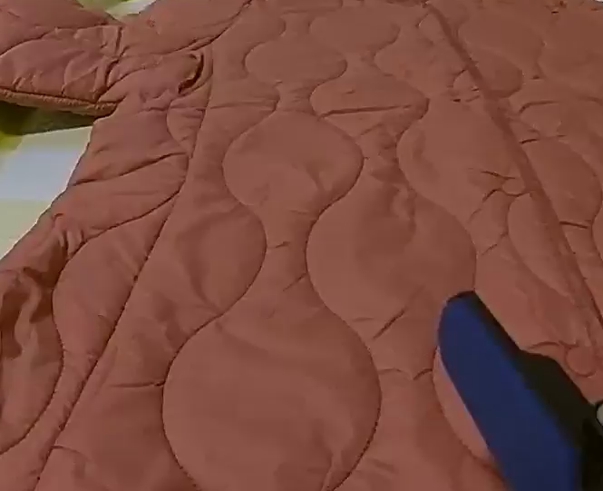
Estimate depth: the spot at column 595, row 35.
44.8 cm
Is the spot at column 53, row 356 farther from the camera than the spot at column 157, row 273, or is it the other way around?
the spot at column 157, row 273
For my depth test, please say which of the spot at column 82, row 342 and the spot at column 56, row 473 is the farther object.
the spot at column 82, row 342
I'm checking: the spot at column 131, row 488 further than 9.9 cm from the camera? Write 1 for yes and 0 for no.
1
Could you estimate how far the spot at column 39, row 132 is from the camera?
37.4 cm
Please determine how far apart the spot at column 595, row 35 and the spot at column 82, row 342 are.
49.1 cm
